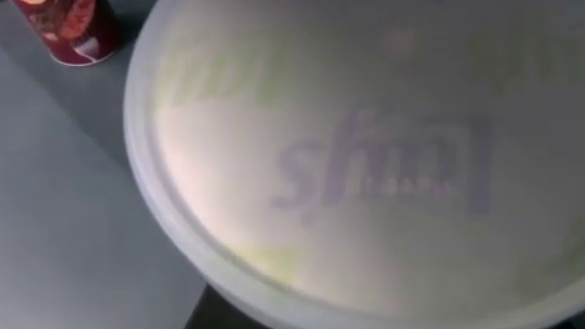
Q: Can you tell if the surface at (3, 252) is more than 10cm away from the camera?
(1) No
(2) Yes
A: (2) Yes
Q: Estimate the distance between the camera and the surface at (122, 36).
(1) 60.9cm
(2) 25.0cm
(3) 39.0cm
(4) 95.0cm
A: (3) 39.0cm
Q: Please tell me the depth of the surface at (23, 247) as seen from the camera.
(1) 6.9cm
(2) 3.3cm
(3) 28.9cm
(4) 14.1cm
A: (3) 28.9cm
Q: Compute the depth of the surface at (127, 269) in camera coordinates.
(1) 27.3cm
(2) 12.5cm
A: (1) 27.3cm
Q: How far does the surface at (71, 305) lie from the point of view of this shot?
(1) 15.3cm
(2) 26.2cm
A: (2) 26.2cm
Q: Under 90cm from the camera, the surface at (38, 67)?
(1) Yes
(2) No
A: (1) Yes
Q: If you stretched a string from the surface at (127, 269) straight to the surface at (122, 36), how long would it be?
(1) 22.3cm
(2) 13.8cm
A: (1) 22.3cm
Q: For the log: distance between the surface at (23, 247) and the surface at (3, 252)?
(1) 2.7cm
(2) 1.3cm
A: (2) 1.3cm
